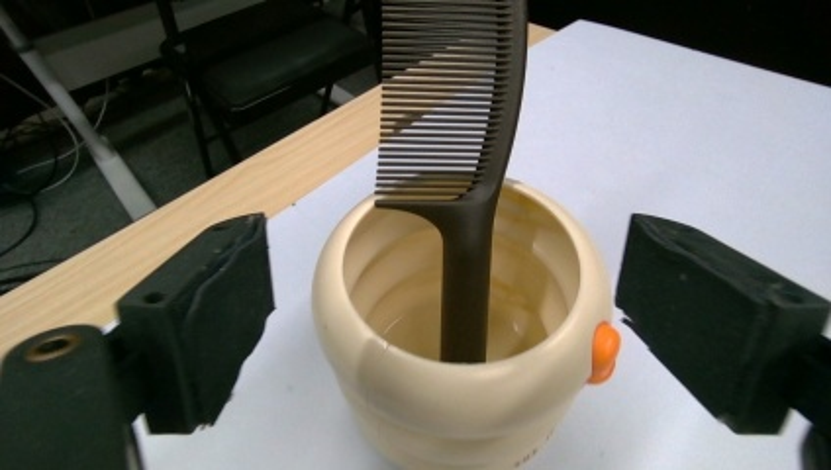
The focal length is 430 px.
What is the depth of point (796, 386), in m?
0.066
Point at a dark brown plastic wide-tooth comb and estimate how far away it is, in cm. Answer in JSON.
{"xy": [453, 149], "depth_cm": 14.0}
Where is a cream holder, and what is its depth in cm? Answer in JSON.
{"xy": [447, 416], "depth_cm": 12.2}
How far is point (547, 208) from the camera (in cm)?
15.6
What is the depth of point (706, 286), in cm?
7.5
